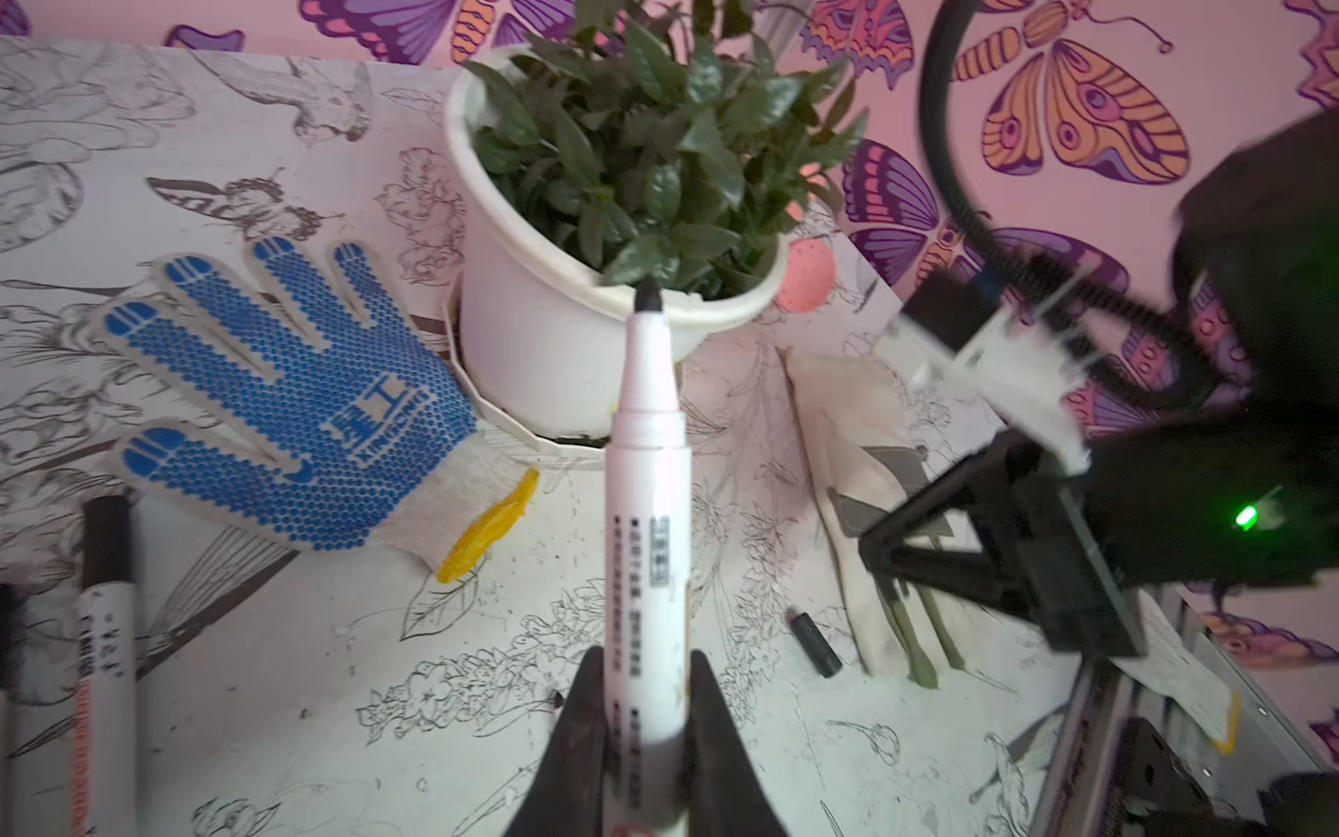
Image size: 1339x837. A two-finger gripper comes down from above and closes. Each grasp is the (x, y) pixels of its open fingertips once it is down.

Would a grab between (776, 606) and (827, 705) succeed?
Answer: No

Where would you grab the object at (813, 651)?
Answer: [[768, 601], [852, 691]]

